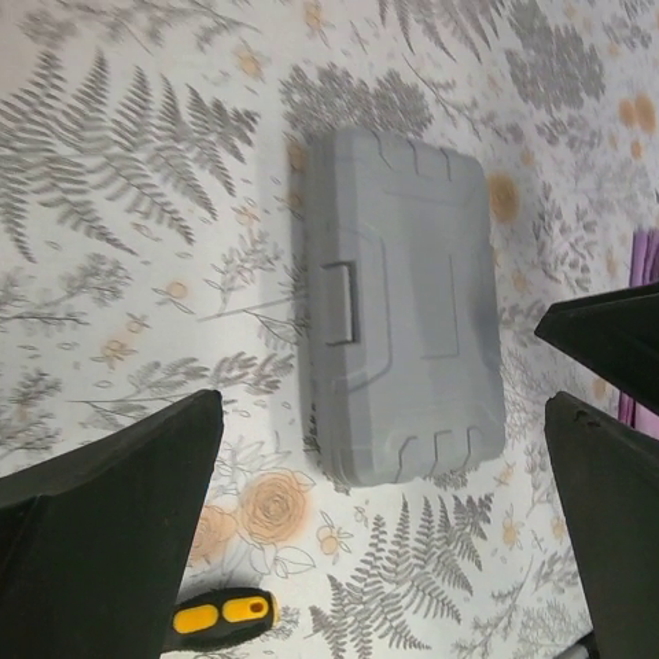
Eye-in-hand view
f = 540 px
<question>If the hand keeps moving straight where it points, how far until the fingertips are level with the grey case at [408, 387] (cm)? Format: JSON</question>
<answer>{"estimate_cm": 8.4}</answer>
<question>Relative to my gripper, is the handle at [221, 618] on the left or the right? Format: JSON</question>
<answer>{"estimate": "left"}</answer>
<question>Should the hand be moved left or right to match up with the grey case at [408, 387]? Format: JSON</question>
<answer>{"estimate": "right"}</answer>
